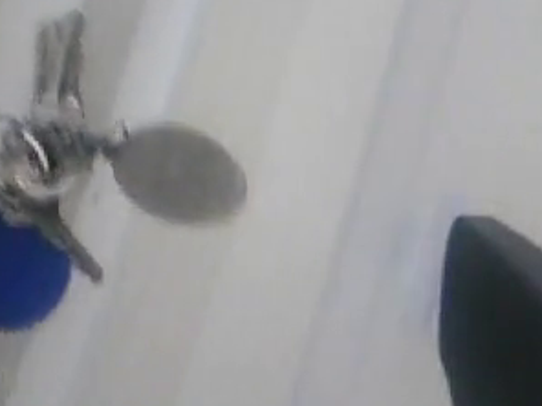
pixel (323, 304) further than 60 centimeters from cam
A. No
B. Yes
A
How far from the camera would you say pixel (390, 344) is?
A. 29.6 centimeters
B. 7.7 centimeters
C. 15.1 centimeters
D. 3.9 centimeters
A
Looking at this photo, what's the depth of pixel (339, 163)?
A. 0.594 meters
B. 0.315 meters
B
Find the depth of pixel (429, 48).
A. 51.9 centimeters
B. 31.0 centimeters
B
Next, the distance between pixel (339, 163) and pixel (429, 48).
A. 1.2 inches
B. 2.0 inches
B
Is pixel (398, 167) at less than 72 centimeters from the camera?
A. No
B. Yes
B
